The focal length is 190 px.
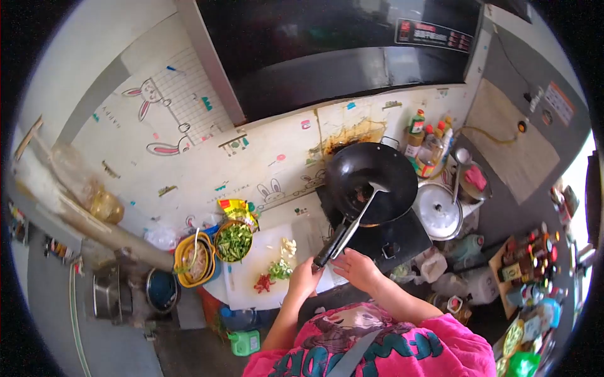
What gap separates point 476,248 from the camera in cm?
87.1

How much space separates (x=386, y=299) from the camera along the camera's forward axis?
35.2cm

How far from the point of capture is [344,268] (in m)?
0.464

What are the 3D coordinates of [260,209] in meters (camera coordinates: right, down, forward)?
(-0.203, 0.048, 0.877)

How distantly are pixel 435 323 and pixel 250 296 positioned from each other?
66.1cm

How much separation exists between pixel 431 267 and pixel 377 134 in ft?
3.318

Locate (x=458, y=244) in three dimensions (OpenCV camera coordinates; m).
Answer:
(1.045, 0.306, 0.990)

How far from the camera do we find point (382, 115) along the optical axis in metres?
0.640

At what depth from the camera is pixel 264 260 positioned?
755 millimetres

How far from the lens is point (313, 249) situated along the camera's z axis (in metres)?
0.757

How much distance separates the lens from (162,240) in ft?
2.206

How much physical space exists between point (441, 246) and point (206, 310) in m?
1.770

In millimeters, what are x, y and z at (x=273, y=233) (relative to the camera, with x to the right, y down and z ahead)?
(-135, 147, 825)

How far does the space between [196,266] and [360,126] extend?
0.890m

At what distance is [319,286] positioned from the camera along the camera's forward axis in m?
0.679

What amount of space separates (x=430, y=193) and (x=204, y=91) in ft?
3.081

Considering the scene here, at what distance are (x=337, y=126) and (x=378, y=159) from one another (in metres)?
0.191

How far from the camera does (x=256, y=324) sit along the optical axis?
3.130ft
